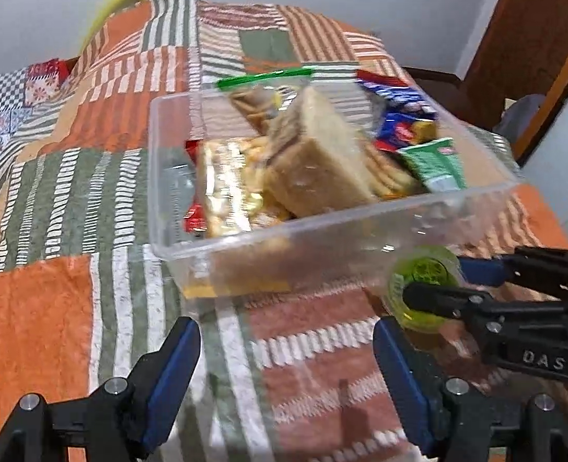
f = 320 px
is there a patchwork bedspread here yes
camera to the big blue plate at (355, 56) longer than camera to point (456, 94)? I don't see the big blue plate anywhere in the frame.
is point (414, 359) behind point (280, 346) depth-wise no
